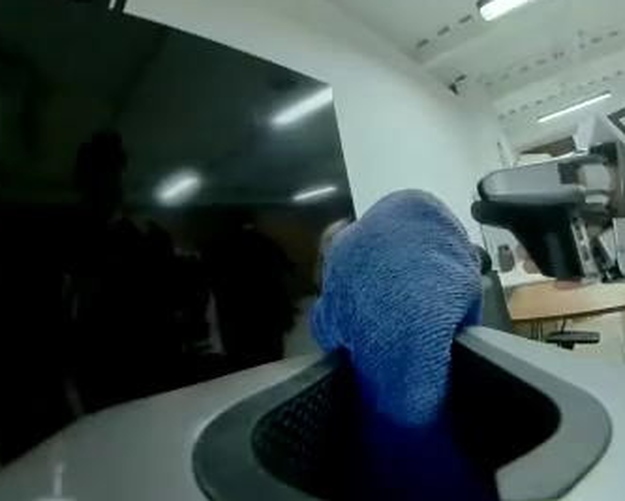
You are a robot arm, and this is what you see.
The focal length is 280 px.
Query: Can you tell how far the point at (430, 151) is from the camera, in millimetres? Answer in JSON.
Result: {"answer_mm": 1935}
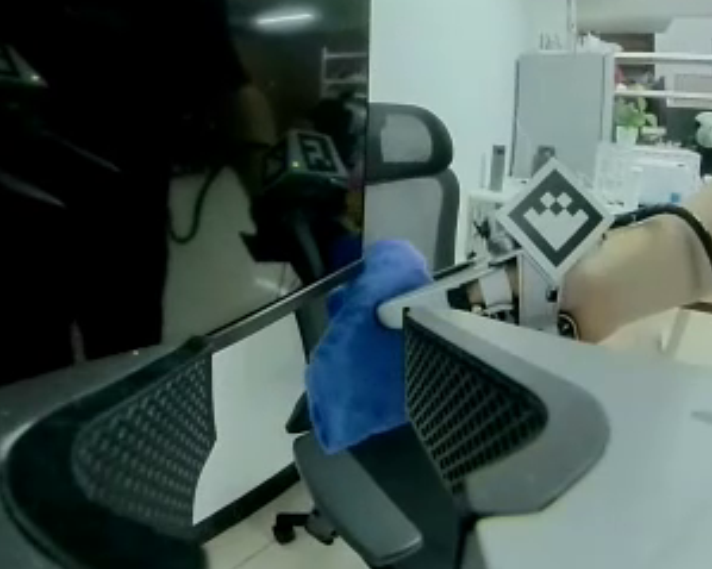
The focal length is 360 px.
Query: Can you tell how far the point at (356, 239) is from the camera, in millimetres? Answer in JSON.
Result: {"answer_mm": 305}
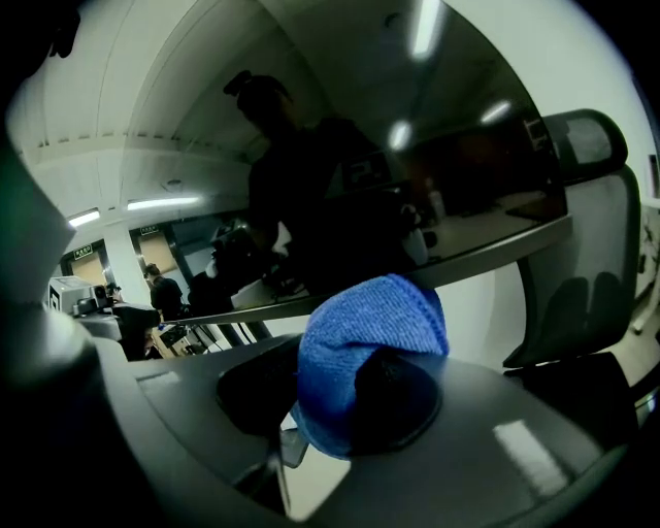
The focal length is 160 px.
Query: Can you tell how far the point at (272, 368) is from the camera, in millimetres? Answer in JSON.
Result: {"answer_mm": 70}
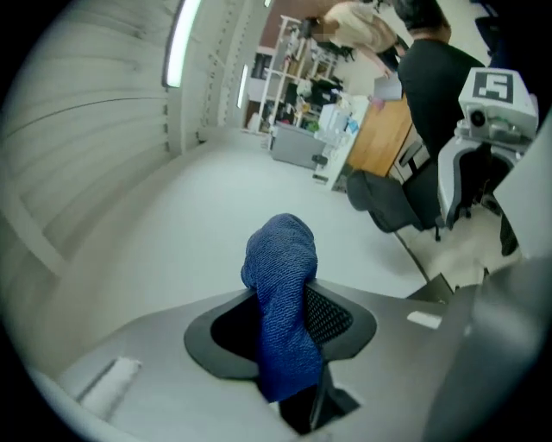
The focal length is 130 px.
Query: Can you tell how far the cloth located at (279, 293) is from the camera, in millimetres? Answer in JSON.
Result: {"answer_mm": 86}
